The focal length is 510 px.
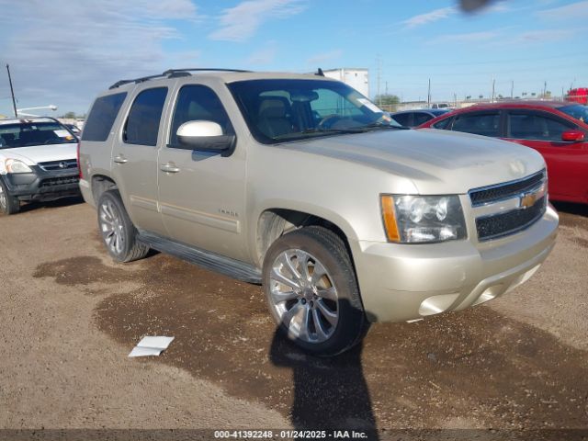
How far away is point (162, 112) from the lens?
4547 mm

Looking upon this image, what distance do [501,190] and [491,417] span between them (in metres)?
1.32

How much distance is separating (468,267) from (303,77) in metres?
2.57

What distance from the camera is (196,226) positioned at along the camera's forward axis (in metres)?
4.16

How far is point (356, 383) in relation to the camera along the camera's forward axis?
3115mm

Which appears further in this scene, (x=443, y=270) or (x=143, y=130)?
(x=143, y=130)

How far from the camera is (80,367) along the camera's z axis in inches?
136

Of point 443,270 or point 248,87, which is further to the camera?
point 248,87

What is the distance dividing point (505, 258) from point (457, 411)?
3.01 ft

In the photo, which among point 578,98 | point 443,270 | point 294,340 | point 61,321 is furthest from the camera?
point 578,98

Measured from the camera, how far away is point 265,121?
3850 millimetres

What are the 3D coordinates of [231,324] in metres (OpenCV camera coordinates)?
(-0.50, 0.82, 4.01)

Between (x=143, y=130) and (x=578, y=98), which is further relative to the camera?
(x=578, y=98)

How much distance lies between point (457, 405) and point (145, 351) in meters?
2.12

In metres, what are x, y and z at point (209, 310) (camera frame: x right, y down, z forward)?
(-0.72, 0.77, 4.29)

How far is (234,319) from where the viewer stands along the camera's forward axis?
410 cm

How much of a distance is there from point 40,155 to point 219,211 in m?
6.39

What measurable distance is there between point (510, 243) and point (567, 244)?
310 centimetres

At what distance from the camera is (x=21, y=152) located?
8898 millimetres

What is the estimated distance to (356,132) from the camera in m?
4.00

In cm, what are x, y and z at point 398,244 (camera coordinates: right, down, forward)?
(59, 14, 286)

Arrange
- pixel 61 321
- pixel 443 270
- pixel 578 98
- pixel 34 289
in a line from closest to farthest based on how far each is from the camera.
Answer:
pixel 443 270 < pixel 61 321 < pixel 34 289 < pixel 578 98

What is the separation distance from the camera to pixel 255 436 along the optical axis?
2.68 metres
